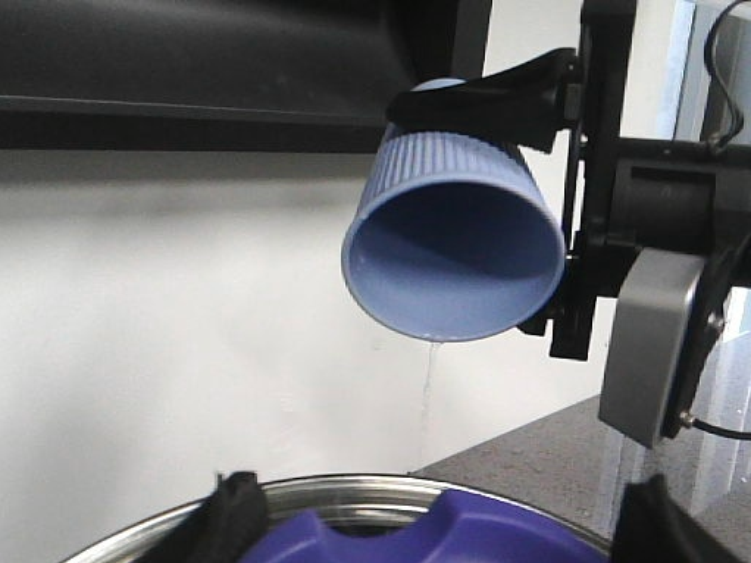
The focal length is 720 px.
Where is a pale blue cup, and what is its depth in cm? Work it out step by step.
Pixel: (453, 256)
Edge pixels: (436, 340), (477, 140)
Size in pixels = √((477 - 436)² + (340 - 140)²) = 204 px
Real size ≈ 8.0 cm
Depth = focal length × real size / size in pixels = 720 × 8.0 / 204 = 28.2 cm
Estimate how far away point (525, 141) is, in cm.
26.6
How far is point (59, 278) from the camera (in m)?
0.411
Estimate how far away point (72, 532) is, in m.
0.460
